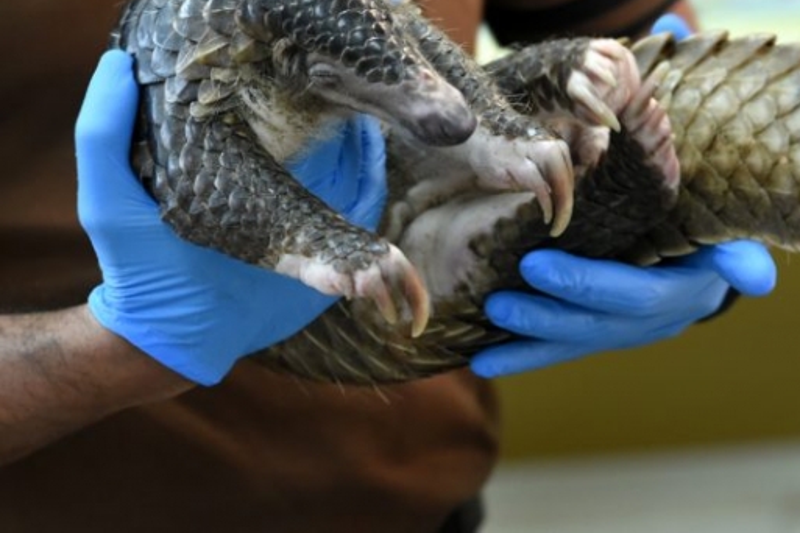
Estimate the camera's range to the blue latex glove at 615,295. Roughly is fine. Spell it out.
Four feet.
